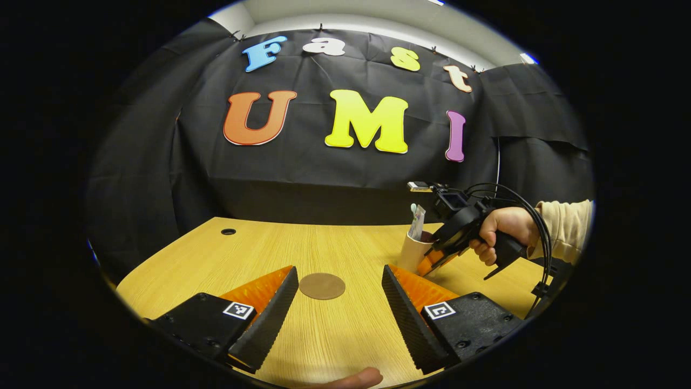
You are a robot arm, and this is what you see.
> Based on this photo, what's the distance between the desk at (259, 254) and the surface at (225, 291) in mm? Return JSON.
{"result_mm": 164}
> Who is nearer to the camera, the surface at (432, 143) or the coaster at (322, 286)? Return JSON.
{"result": "coaster at (322, 286)"}
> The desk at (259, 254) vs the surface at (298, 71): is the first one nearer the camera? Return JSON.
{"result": true}
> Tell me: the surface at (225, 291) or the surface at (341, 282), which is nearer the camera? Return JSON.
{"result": "surface at (225, 291)"}
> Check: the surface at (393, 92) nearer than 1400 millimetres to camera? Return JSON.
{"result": true}
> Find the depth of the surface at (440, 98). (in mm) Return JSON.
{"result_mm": 640}
